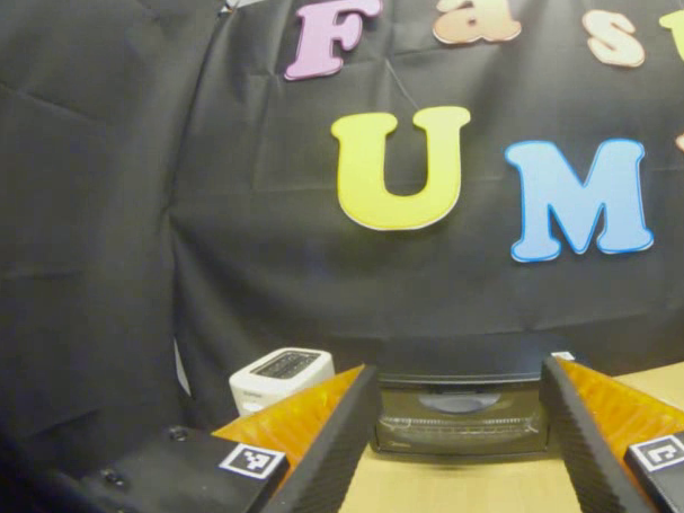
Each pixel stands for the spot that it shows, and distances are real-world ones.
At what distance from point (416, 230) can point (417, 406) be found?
474mm

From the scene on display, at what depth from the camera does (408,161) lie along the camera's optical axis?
33.47 inches

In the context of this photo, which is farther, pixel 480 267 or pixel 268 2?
pixel 268 2

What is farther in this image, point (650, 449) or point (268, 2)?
point (268, 2)

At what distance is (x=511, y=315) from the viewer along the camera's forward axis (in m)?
0.764

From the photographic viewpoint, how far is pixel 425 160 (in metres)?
0.836

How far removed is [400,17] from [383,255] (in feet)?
2.721

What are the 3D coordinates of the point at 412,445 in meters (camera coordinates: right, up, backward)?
(0.090, -0.370, -0.532)

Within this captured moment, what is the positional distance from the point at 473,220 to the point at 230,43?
109.4cm

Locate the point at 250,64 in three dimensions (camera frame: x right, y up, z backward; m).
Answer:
(-0.350, 0.681, -1.017)

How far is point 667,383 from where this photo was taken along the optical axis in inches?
20.51

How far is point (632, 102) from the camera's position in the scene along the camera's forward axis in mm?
636

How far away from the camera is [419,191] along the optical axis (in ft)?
2.759

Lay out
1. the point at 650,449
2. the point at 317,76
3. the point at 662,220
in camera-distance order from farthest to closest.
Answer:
the point at 317,76, the point at 662,220, the point at 650,449

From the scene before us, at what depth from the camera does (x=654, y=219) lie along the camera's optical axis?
631 millimetres

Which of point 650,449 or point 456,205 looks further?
point 456,205

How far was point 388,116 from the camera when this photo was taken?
86.4 centimetres

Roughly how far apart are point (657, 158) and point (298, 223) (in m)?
0.968

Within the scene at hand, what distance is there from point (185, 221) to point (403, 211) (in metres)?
0.660

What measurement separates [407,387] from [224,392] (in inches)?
30.01

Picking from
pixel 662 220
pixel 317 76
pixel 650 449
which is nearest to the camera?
pixel 650 449

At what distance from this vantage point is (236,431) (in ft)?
0.331

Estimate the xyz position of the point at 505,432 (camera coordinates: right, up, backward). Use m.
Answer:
(0.227, -0.329, -0.469)
